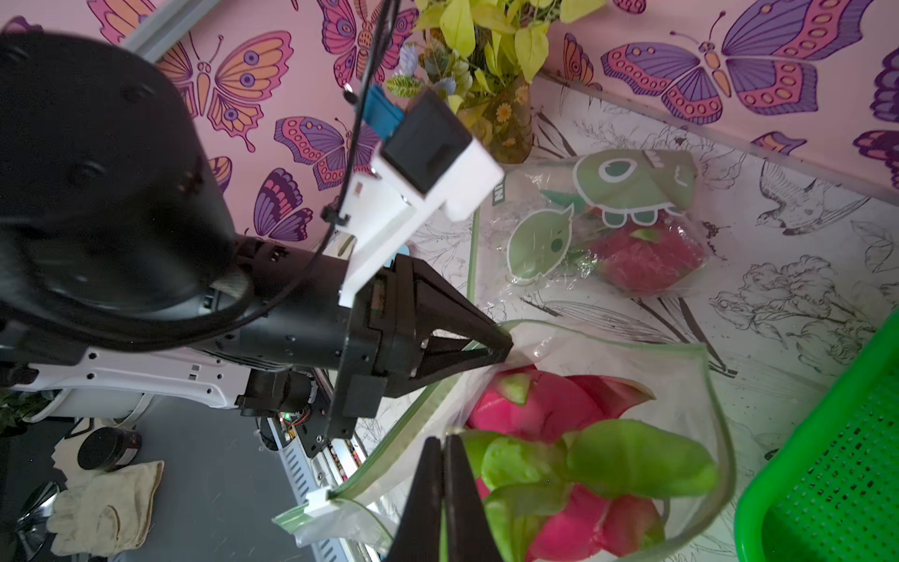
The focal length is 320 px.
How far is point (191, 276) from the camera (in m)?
0.111
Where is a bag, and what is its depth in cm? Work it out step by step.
Pixel: (582, 217)
Edges: (582, 156), (591, 279)
Size in pixels = √((591 − 582)² + (279 − 156)²) = 123 px
True size ≈ 16.4 cm
Depth = focal length × true size ÷ size in pixels = 320 × 16.4 ÷ 123 = 42.7 cm
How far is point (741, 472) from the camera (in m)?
0.340
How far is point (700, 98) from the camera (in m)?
0.500
